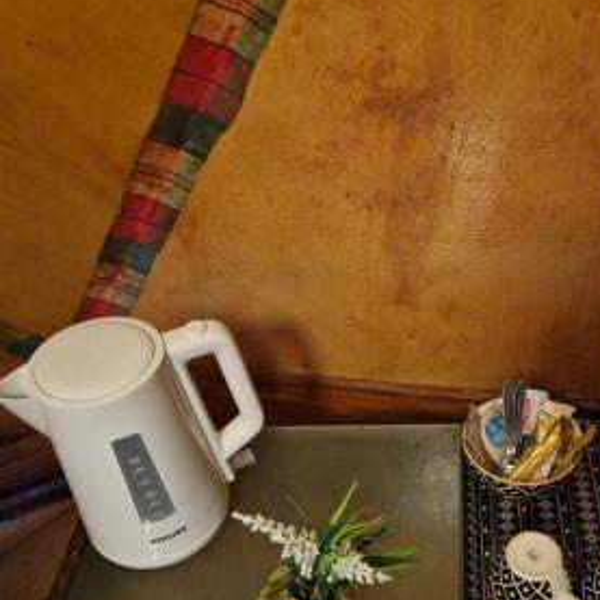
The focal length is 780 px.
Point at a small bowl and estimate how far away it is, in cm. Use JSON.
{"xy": [484, 460], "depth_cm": 83.9}
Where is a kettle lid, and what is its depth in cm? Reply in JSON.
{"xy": [94, 358], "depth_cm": 67.4}
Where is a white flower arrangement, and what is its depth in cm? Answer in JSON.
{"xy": [323, 564], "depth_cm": 68.7}
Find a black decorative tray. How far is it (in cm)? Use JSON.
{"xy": [585, 533], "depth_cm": 81.4}
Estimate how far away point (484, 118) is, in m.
0.75
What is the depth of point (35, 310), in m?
0.93
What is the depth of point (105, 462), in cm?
68.1
